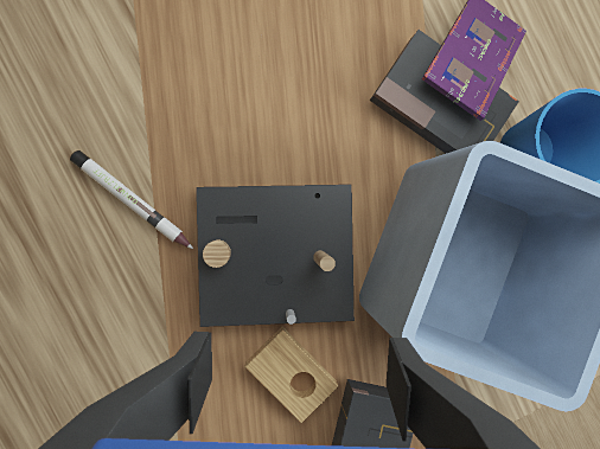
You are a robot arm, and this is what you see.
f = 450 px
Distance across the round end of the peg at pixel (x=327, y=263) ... 1.2 cm
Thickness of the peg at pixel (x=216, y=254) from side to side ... 2.2 cm
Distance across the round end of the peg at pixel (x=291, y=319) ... 0.8 cm
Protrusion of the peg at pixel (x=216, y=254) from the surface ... 1.5 cm
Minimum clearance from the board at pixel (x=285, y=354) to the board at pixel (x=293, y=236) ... 0.6 cm
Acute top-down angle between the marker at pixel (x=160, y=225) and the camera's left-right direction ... 39 deg
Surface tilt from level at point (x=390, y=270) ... 90 deg
